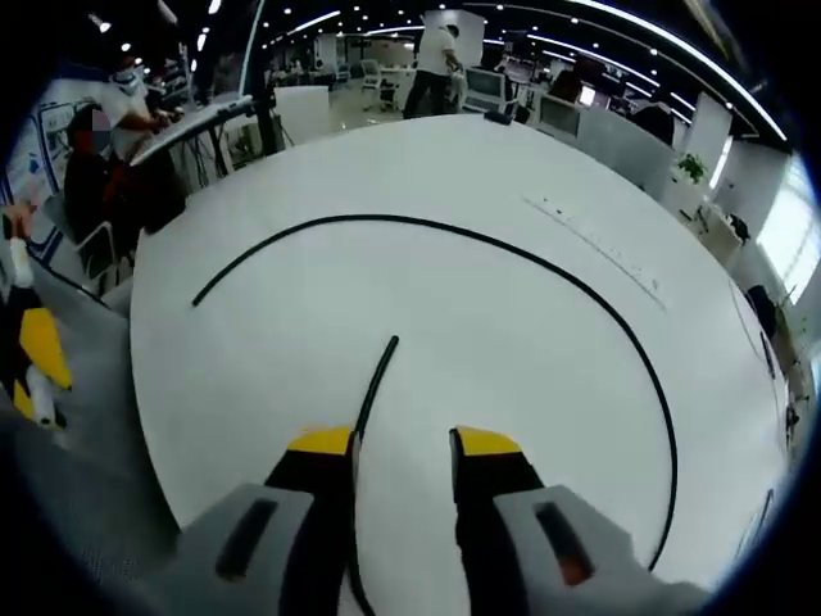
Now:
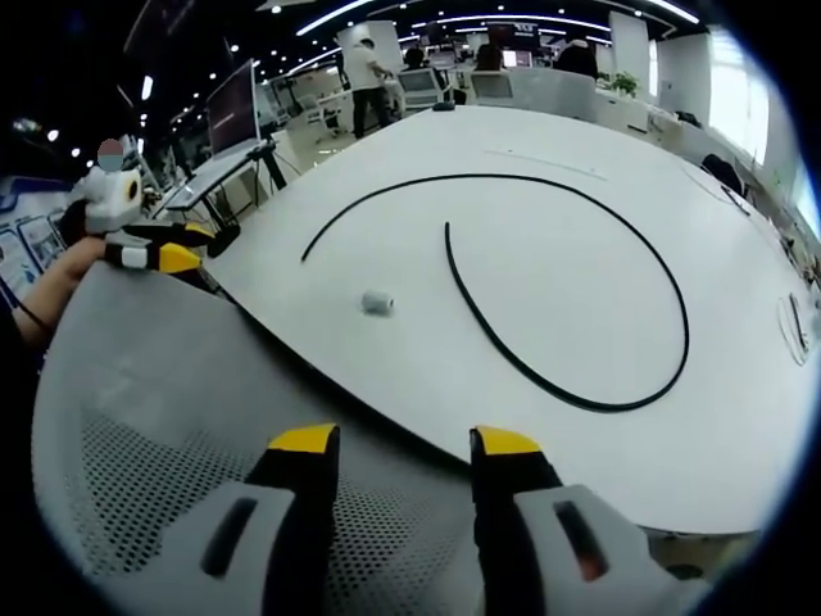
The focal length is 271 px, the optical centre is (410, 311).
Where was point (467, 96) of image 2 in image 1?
[530, 117]
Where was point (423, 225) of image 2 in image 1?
[355, 321]
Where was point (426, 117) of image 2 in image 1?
[470, 122]
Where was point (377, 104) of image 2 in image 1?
[437, 92]
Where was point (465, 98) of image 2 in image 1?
[527, 117]
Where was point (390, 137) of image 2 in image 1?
[413, 134]
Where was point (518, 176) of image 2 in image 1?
[553, 267]
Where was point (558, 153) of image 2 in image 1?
[617, 239]
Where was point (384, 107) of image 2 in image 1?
[443, 97]
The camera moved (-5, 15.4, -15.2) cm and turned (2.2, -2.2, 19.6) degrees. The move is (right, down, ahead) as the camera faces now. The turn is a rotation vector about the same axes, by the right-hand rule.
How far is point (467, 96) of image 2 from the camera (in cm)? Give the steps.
Same point in image 1: (530, 117)
Lens distortion: too large to triangulate
Depth ≈ 255.0 cm
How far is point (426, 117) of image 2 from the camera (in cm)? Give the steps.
Same point in image 1: (470, 122)
Lens distortion: too large to triangulate
Depth ≈ 83.8 cm
